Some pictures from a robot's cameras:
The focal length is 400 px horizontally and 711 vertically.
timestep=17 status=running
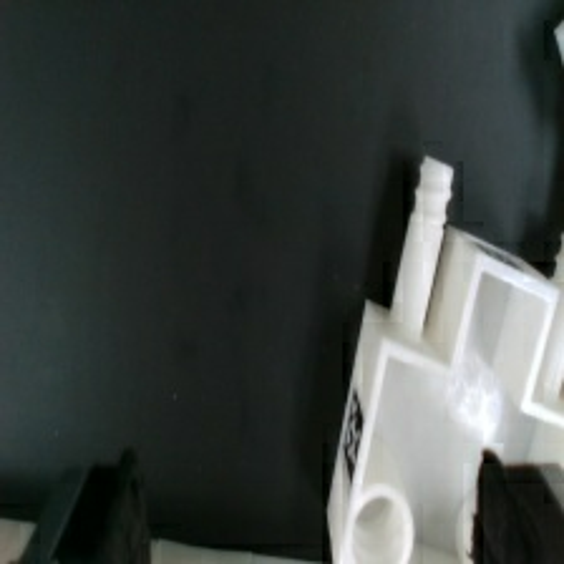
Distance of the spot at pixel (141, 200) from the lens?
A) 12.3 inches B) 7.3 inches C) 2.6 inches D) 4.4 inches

B

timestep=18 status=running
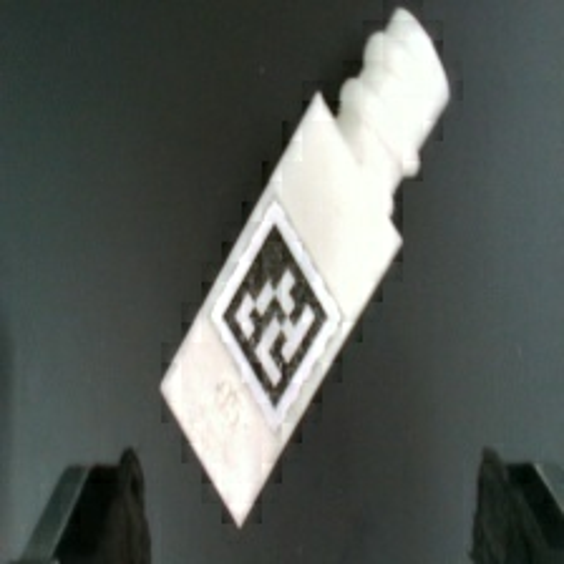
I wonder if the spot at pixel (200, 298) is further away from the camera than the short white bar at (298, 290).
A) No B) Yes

B

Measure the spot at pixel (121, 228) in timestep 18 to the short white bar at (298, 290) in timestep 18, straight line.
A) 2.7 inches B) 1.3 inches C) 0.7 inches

A

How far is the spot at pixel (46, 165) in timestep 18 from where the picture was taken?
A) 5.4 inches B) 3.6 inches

A

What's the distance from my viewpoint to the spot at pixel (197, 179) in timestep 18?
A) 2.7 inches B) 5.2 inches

B

